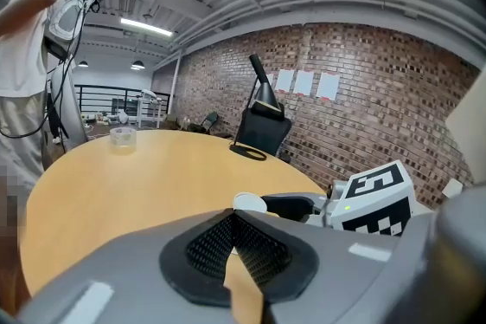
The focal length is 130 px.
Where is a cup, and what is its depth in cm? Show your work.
Pixel: (249, 203)
Opposite edges: (232, 199), (266, 204)
Span in the image = sqrt((266 - 232)^2 + (204 - 199)^2) = 34 px
True span ≈ 5.8 cm
Depth = focal length * true span / span in the image = 130 * 5.8 / 34 = 22.2 cm
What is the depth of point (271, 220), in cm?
9.0
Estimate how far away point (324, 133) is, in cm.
129.7
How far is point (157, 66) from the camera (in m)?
4.689
